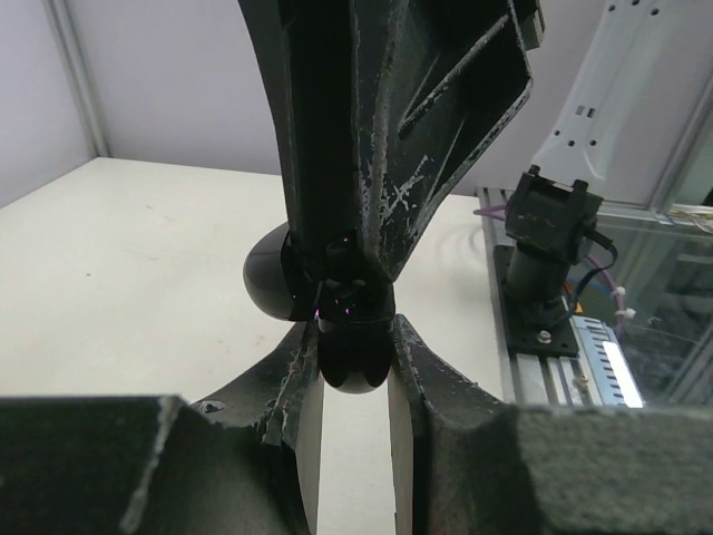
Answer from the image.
the charging case located at (354, 373) z-depth (inches)	5
dist the charging case located at (354, 373) to the point at (39, 55) (inches)	34
the point at (39, 55) compared to the point at (460, 91), nearer	point at (460, 91)
extra depth of the point at (166, 168) over the point at (45, 223) (inches)	7
straight-line distance the point at (394, 113) to the point at (201, 252) (inches)	20
the point at (45, 223) to the point at (671, 298) straight line (inches)	33
the point at (166, 168) ↔ the point at (460, 91) distance (inches)	30
the point at (671, 298) depth estimate (inches)	22
